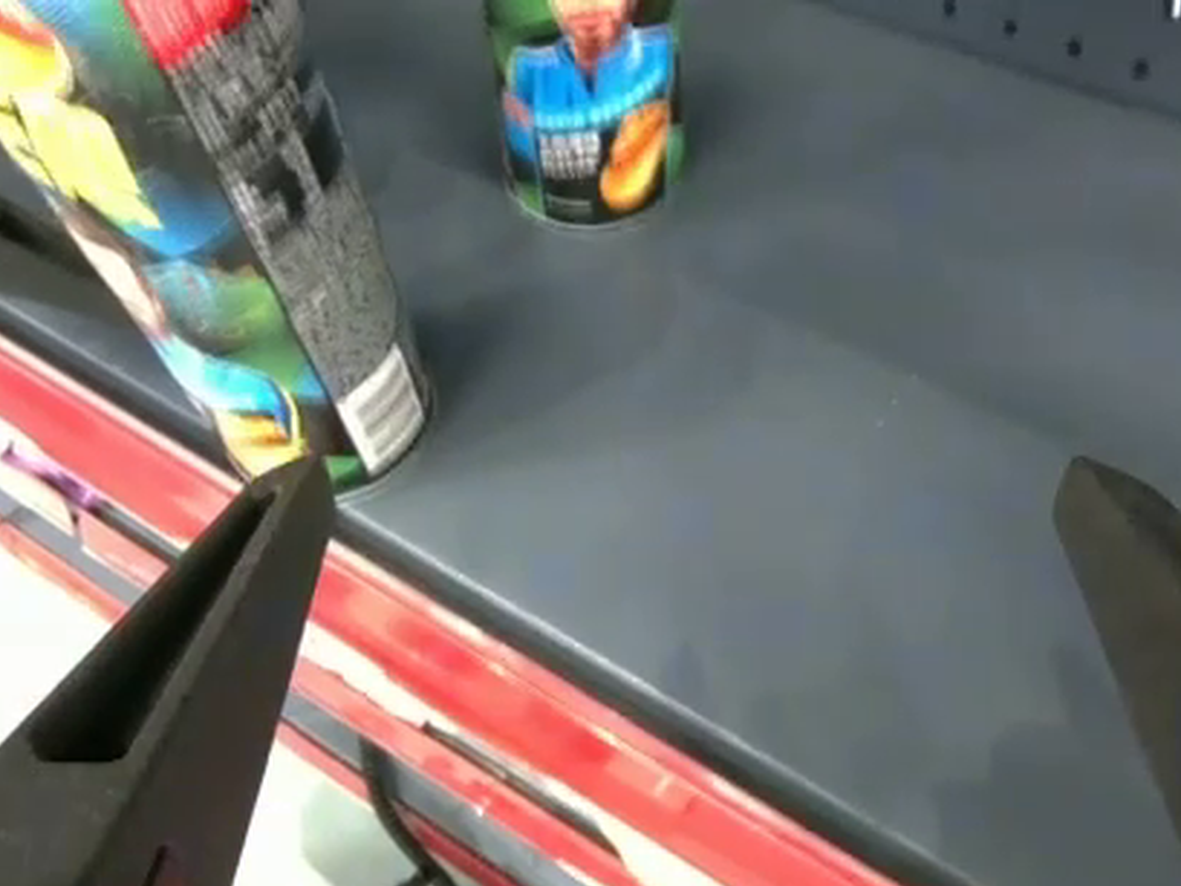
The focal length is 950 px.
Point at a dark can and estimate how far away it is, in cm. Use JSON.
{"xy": [584, 53], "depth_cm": 26.2}
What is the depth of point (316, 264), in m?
0.210
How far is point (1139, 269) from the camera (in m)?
0.311
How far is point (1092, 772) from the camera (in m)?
0.233
